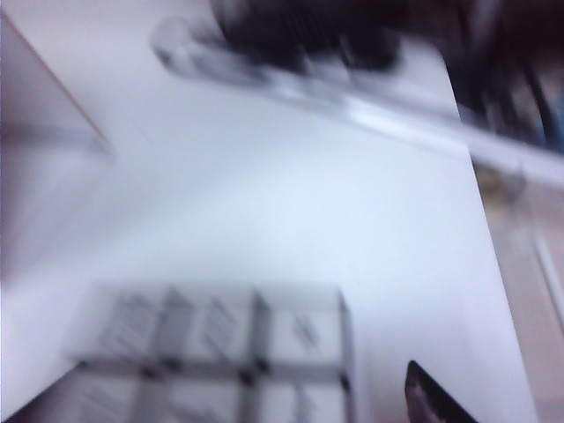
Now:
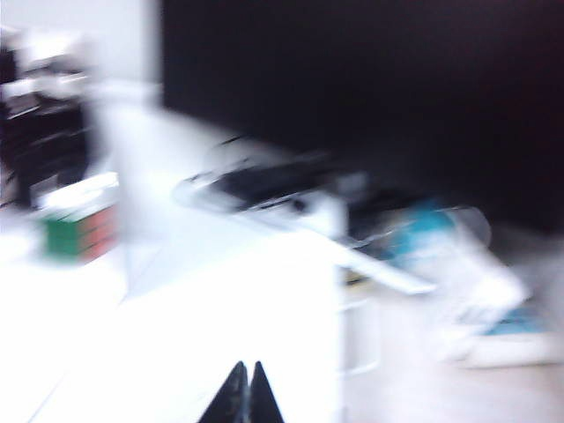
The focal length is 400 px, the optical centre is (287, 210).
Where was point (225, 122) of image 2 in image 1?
out of view
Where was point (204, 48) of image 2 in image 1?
out of view
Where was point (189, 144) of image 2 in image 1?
out of view
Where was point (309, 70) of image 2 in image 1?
out of view
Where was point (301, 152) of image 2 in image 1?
out of view
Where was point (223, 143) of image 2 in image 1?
out of view
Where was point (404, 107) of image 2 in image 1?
out of view
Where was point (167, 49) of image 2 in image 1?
out of view
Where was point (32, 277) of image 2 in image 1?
out of view
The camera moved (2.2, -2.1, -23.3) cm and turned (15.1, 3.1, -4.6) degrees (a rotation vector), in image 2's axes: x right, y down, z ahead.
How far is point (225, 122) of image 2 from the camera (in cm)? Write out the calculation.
Match in image 1: out of view, so can't triangulate
Estimated depth: about 55.5 cm
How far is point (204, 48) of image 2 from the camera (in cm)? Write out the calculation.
Match in image 1: out of view, so can't triangulate
Estimated depth: about 52.5 cm
